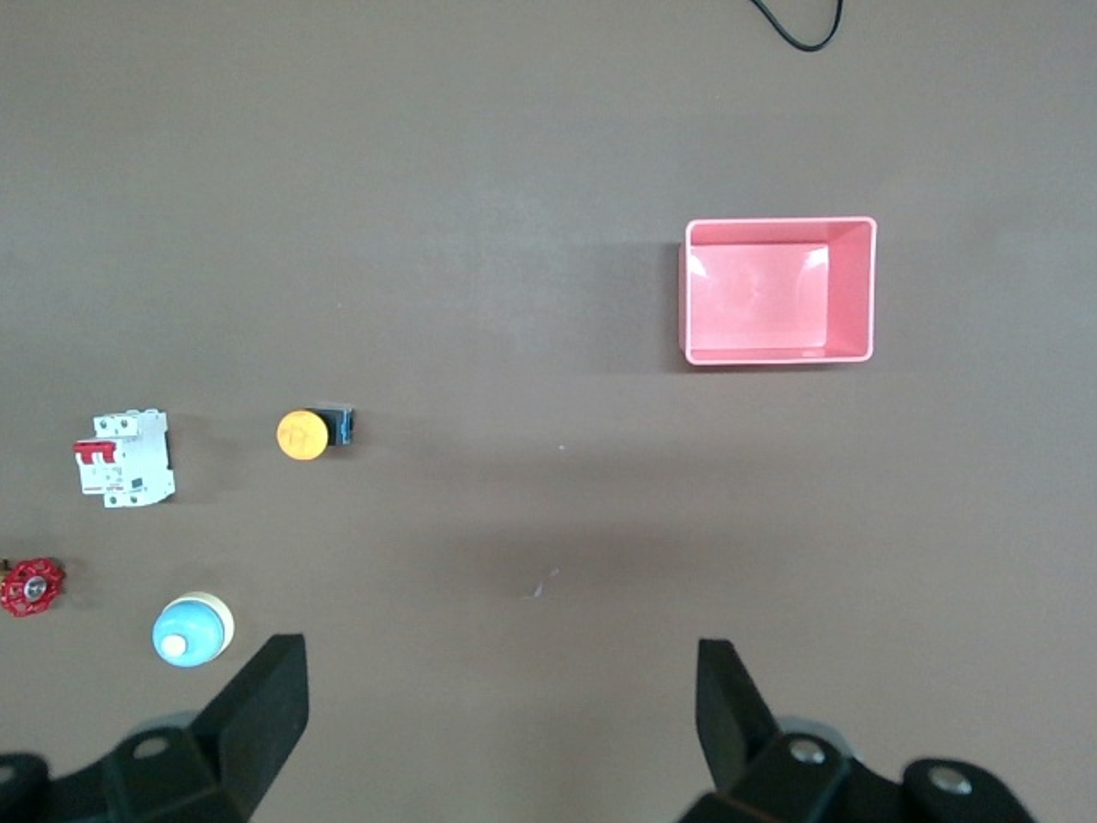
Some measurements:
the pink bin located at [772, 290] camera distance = 57 cm
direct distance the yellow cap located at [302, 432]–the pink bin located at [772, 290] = 41 cm
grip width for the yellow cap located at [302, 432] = 4 cm
